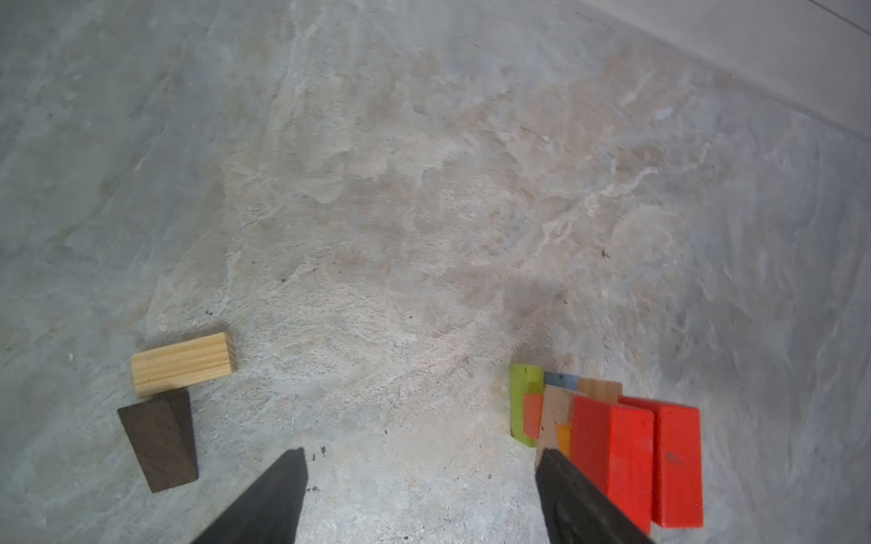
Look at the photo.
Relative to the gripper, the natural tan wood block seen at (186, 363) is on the left.
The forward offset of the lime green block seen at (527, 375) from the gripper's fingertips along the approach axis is 0.14 metres.
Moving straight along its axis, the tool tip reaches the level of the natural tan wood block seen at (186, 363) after 0.11 metres.
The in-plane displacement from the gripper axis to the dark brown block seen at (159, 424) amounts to 0.17 metres left and 0.08 metres down.
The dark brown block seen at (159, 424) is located 0.21 metres from the end effector's fingertips.
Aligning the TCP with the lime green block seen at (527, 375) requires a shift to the right.
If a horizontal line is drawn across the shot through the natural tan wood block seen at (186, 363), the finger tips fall below it.
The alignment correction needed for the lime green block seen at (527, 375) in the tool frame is 0.09 metres right and 0.09 metres down.
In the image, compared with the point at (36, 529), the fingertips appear higher.
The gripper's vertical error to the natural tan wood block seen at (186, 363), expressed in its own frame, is 0.05 metres down.
